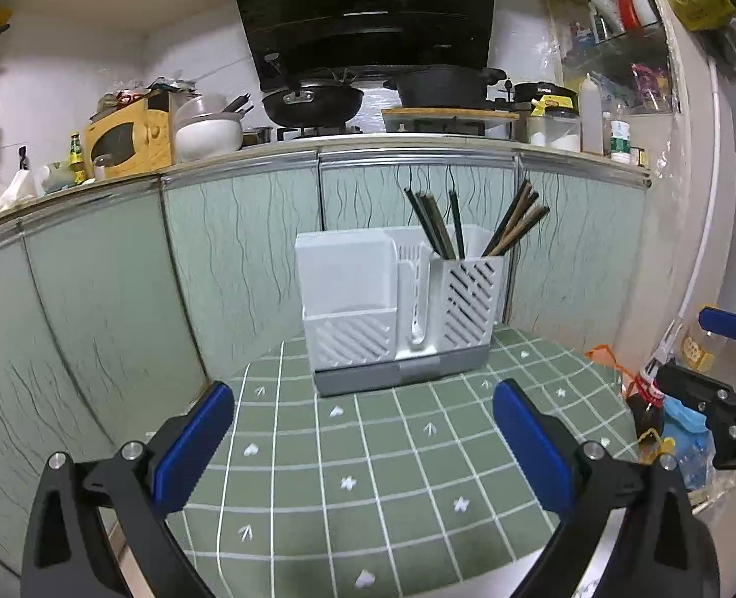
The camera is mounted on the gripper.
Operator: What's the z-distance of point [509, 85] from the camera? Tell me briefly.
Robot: The picture puts point [509, 85] at a depth of 37.2 inches.
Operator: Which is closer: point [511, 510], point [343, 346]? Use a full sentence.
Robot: When point [511, 510] and point [343, 346] are compared by distance to the camera, the closer is point [511, 510].
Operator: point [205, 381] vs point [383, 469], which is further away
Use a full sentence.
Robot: Checking point [205, 381] against point [383, 469], the farther from the camera turns out to be point [205, 381].
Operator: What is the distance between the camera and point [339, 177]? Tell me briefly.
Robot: The z-distance from the camera to point [339, 177] is 25.7 inches.
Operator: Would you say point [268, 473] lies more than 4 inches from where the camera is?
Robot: yes
